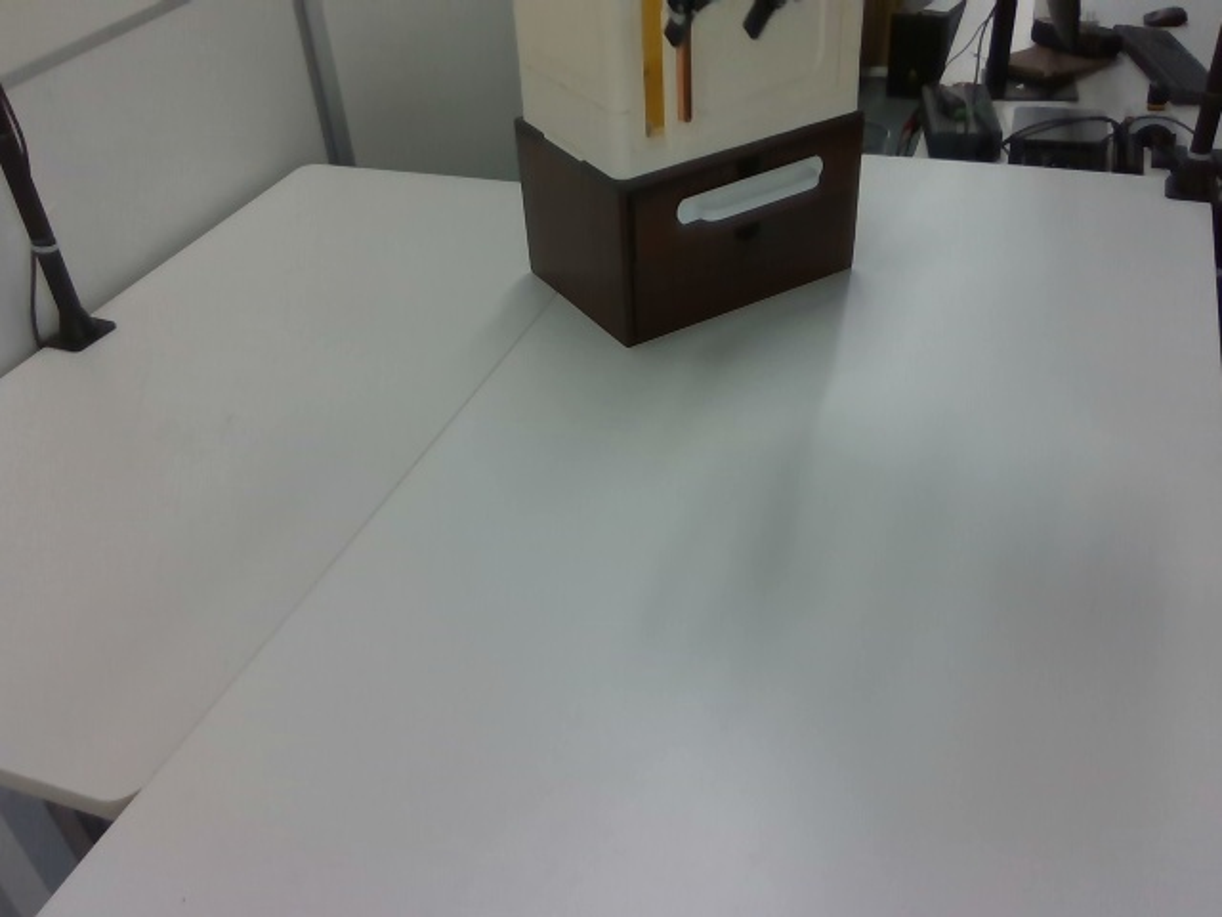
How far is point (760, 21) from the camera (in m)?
1.085
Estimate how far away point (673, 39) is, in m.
1.050
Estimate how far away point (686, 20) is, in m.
1.031
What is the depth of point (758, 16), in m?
1.085
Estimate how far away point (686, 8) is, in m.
1.017
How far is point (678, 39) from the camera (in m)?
1.047
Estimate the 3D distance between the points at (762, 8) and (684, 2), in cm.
11.1
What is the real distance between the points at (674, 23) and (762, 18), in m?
0.099
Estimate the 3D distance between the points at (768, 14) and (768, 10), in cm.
0.4
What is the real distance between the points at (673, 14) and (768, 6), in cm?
10.1
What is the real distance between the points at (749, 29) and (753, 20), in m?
0.010
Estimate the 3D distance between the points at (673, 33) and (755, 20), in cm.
9.8
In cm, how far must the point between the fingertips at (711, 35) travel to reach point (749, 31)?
4.3
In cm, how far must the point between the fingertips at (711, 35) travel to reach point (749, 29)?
4.3
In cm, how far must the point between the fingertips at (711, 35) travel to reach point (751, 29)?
4.4
